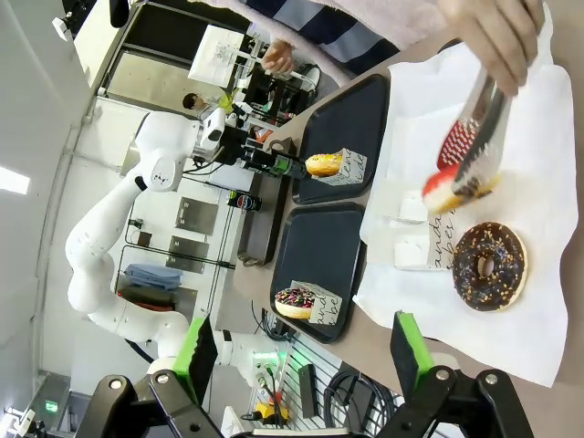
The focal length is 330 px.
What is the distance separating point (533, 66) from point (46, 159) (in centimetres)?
385.8

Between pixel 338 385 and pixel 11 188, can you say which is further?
pixel 11 188

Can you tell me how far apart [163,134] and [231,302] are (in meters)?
3.447

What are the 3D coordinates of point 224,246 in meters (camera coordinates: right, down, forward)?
(-0.780, 0.219, 4.126)

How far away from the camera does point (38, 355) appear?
3320 mm

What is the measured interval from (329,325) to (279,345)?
1.636ft

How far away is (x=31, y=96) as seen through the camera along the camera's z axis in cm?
210.3

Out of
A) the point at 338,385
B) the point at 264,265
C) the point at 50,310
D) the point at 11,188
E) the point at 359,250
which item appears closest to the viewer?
the point at 359,250

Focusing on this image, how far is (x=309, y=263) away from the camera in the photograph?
675 millimetres

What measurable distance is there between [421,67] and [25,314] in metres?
4.253

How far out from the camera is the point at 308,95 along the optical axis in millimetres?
2936

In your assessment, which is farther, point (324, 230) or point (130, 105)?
point (130, 105)

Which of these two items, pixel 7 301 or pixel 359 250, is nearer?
pixel 359 250

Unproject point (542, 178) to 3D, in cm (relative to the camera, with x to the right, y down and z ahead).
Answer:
(25.5, -5.1, 26.1)

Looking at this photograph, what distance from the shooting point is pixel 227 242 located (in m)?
4.135

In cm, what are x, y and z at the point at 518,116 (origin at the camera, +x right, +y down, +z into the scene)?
(25.8, -12.6, 29.3)

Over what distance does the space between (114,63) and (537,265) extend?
16.187ft

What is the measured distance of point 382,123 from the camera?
541 millimetres

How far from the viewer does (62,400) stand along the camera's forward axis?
3.240 metres

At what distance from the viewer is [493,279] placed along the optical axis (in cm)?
27.6

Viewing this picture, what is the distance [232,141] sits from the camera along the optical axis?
25.38 inches

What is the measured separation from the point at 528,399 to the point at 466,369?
0.084 m

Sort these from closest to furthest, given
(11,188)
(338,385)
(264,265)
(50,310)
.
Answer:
(338,385) → (264,265) → (11,188) → (50,310)
